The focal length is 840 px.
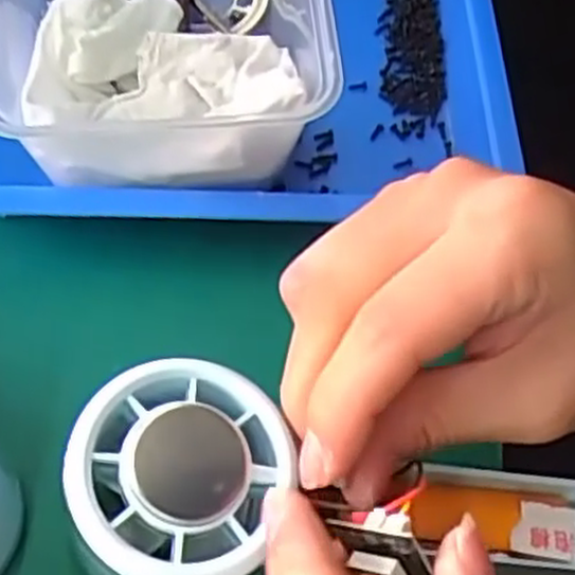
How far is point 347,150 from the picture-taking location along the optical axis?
327 millimetres

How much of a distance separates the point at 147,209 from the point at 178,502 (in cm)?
11.2

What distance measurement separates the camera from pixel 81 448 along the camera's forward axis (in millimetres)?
207

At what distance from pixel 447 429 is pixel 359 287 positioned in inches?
1.70

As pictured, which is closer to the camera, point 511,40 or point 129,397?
point 129,397

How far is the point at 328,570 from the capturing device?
0.584ft

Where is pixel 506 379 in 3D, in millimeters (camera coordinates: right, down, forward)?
(55, 23, 217)

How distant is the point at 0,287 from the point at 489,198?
177 mm

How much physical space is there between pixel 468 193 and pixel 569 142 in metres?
0.360

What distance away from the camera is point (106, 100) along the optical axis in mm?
305

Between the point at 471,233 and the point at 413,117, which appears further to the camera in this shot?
the point at 413,117

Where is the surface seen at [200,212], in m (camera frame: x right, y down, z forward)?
(-0.029, -0.025, 0.283)

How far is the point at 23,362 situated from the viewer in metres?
0.297

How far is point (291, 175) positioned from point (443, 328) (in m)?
0.138

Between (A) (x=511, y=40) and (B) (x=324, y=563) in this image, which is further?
(A) (x=511, y=40)

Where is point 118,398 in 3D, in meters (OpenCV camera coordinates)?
(-0.043, 0.028, 0.214)

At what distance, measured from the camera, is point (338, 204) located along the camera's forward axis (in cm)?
29.1

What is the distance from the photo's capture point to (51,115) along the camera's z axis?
0.923 feet

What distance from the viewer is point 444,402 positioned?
0.715ft

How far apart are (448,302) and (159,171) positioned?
0.124m

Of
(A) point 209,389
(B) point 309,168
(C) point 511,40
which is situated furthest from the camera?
(C) point 511,40

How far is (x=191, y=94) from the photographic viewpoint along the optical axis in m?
0.294

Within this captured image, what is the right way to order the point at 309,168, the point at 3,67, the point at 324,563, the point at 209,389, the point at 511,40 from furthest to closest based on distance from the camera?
the point at 511,40 → the point at 309,168 → the point at 3,67 → the point at 209,389 → the point at 324,563
